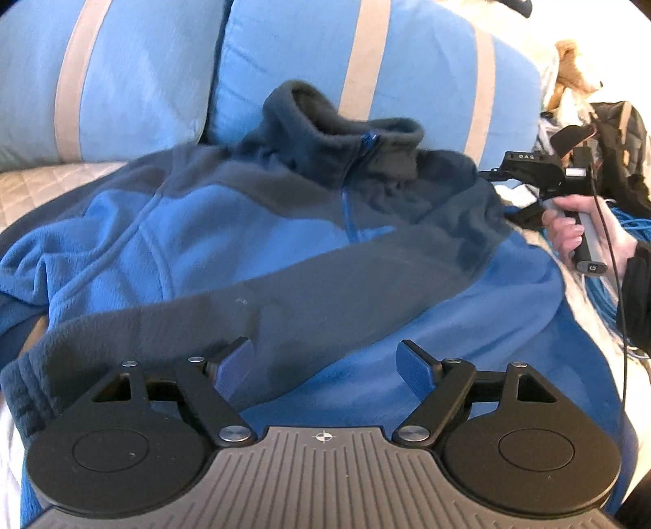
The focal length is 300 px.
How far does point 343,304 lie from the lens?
21.0 cm

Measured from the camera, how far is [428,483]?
0.143 ft

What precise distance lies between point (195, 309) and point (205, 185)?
0.458 ft

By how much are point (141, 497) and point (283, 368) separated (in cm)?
13.0

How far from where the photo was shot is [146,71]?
260mm

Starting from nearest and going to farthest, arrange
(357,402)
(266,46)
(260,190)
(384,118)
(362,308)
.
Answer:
1. (357,402)
2. (362,308)
3. (260,190)
4. (266,46)
5. (384,118)

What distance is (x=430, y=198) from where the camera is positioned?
35.2 cm

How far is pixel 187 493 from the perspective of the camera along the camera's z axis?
3.9 cm

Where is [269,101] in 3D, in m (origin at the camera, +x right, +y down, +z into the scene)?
(-0.057, -0.178, 0.272)

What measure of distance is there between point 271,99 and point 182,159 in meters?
0.119

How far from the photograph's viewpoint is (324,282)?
0.219m

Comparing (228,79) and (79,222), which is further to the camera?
(228,79)

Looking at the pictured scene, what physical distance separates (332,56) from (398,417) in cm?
40.1

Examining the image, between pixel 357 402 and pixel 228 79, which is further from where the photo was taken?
pixel 228 79

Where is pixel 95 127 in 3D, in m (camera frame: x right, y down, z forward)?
(-0.297, -0.190, 0.272)

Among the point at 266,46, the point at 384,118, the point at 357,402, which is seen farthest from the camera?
the point at 384,118

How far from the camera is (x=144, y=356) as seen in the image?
0.125 m

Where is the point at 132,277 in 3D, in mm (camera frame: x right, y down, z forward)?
(-122, 3, 163)

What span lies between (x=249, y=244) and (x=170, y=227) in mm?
63

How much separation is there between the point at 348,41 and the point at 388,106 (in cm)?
10.8

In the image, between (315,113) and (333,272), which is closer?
(333,272)

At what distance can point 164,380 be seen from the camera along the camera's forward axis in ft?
0.266

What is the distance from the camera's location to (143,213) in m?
0.203
